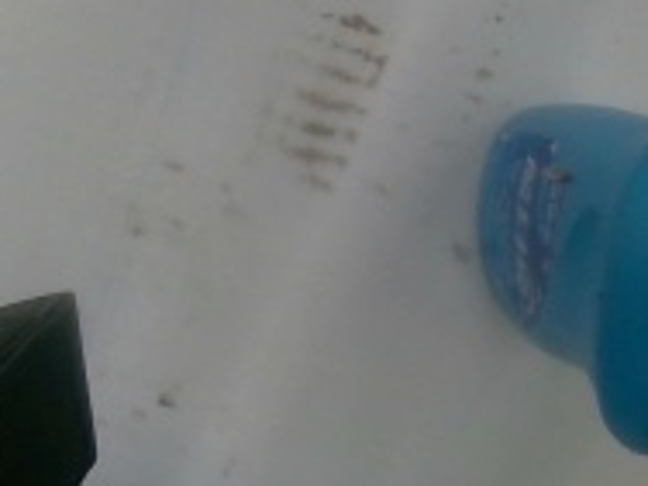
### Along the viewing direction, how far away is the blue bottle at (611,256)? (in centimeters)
About 16.1 centimeters.

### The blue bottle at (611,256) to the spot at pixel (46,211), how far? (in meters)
About 0.241 meters.

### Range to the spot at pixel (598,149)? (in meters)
About 0.191 meters.

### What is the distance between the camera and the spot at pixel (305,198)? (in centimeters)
About 31.8 centimeters.

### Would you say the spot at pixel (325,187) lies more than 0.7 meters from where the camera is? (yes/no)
No.

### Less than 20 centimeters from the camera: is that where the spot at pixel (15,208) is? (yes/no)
No.

